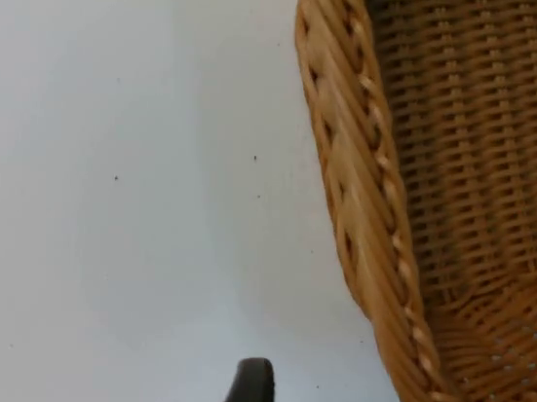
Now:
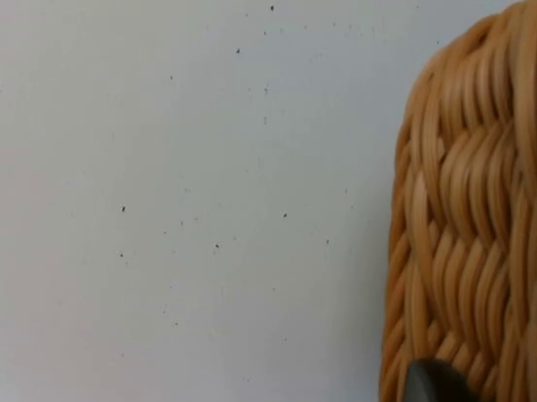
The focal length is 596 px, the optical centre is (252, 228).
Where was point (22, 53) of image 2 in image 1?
[170, 28]
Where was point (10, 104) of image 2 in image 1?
[166, 71]
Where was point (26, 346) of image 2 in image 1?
[202, 266]
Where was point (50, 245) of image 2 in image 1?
[209, 183]
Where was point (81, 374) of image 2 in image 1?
[247, 288]
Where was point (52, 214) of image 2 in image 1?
[208, 158]
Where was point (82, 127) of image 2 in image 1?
[222, 83]
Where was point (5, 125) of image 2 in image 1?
[164, 88]
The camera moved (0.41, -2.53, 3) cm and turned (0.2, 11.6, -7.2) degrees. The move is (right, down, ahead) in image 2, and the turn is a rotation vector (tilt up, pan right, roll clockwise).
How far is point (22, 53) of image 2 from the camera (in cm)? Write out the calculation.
Same point in image 1: (170, 28)
Lens distortion: small
Corrected for the turn = (170, 28) rotated by (-0.2, -11.6, 7.2) degrees = (70, 4)
Parallax in y = 4 - 53 = -49 px
Pixels from centre = 4 - 228 = -224 px
Depth = (focal length × move down - pixels from centre × move ahead) / parallax = (596 × (-2.53) - (-224) × 3) / (-49) = (-1507.88 - (-672)) / (-49) = -835.88 / (-49) = 17.1 cm
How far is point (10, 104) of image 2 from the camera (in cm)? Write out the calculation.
Same point in image 1: (166, 71)
Lens distortion: small
Corrected for the turn = (166, 71) rotated by (-0.2, -11.6, 7.2) degrees = (60, 48)
Parallax in y = 48 - 104 = -56 px
Pixels from centre = 48 - 228 = -180 px
Depth = (focal length × move down - pixels from centre × move ahead) / parallax = (596 × (-2.53) - (-180) × 3) / (-56) = (-1507.88 - (-540)) / (-56) = -967.88 / (-56) = 17.3 cm
